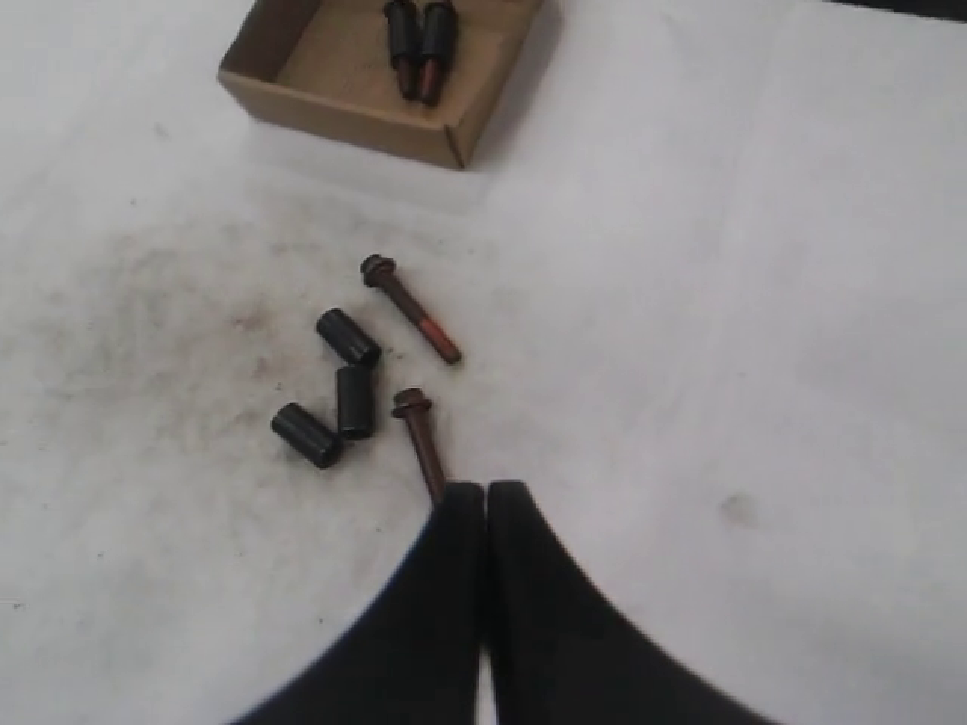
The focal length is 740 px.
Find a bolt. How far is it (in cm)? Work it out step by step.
Location: (378, 271)
Edges: (366, 259), (455, 345)
Size in the image = sqrt((455 - 366)^2 + (345 - 259)^2) = 124 px
True size ≈ 6.8 cm
Depth = focal length * true size / size in the image = 740 * 6.8 / 124 = 40.6 cm
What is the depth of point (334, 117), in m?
0.43
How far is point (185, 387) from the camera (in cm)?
40.4
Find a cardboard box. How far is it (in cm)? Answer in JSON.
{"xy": [307, 61], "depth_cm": 48.1}
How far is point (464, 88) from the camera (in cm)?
45.0
